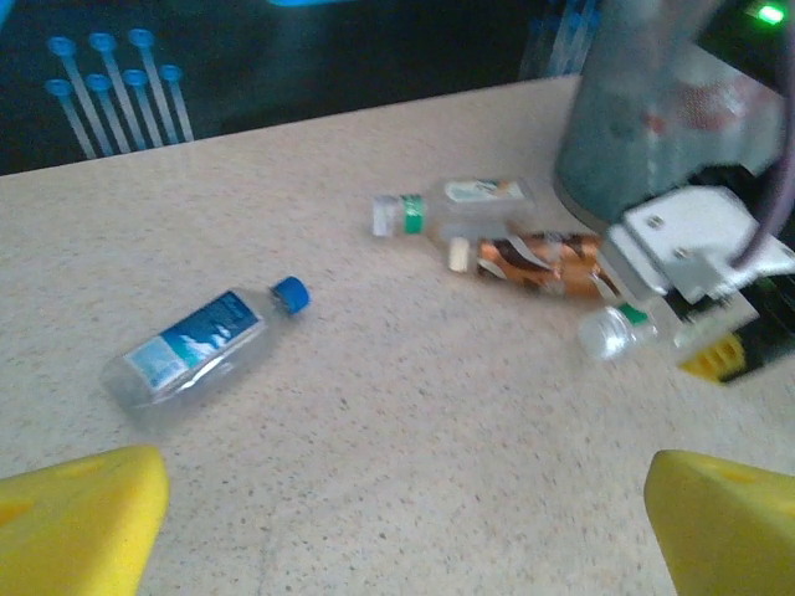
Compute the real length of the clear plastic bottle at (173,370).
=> approx. 159 millimetres
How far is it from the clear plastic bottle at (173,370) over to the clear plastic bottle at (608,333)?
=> approx. 338 millimetres
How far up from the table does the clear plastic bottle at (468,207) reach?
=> approx. 60 millimetres
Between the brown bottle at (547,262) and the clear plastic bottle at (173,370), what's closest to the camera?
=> the clear plastic bottle
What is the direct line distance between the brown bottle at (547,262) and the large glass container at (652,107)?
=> approx. 166 millimetres
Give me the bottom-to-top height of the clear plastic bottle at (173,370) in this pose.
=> approx. 56 millimetres
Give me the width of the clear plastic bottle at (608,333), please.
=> approx. 58 millimetres
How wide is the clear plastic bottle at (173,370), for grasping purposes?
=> approx. 55 millimetres
